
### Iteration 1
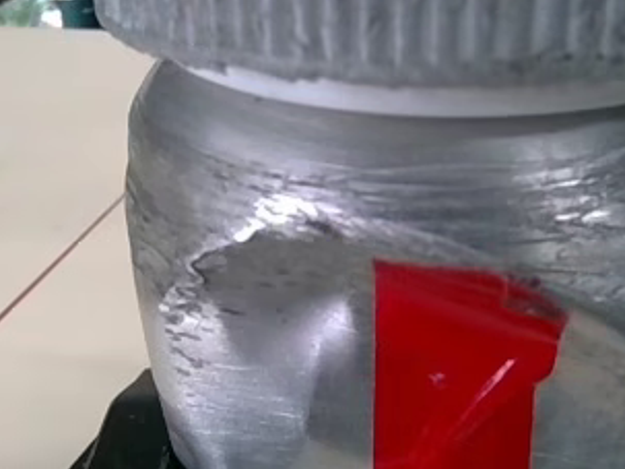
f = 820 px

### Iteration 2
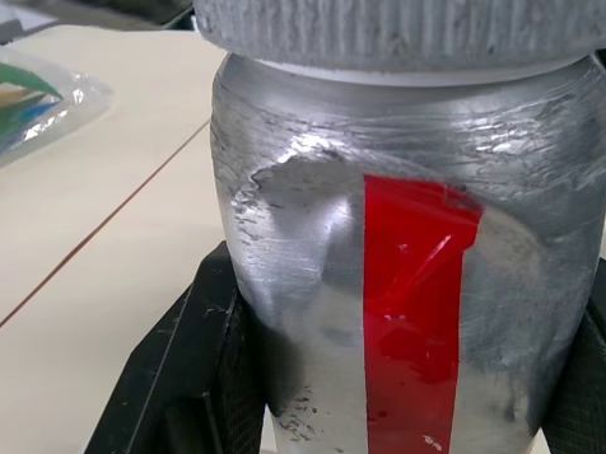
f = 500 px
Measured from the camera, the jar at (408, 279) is 5.6 centimeters away.
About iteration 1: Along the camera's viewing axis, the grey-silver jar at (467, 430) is 5.5 centimeters out.
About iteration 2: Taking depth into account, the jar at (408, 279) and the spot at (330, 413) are 2.5 centimeters apart.
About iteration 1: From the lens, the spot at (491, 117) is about 5.2 centimeters away.
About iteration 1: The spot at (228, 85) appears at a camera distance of 5.6 centimeters.
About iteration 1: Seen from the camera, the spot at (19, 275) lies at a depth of 34.5 centimeters.
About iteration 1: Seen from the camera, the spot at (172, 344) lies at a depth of 6.3 centimeters.
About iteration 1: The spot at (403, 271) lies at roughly 5.5 centimeters from the camera.
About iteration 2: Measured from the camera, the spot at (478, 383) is 6.2 centimeters away.
